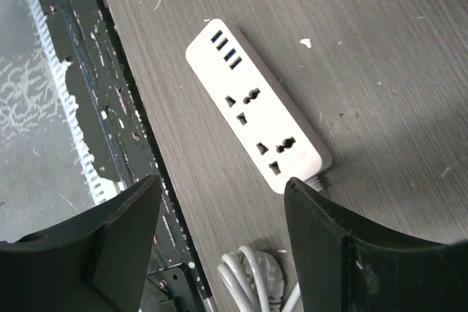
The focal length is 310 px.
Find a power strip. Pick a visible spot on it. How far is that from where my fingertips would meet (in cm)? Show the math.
Where the fingertips would meet: pixel (220, 183), depth ≈ 14.9 cm
Power strip: pixel (288, 153), depth ≈ 23.7 cm
Ahead = object depth - fingertip depth = 23.7 - 14.9 = 8.8 cm
Right of the fingertips ≈ 5.2 cm
Down from the fingertips ≈ -1.3 cm
Distance = sqrt(ahead^2 + right^2 + down^2) = sqrt(8.8^2 + 5.2^2 + (-1.3)^2) = 10.3 cm
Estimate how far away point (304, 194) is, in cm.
11.5
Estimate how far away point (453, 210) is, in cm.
21.1
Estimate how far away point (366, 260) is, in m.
0.062
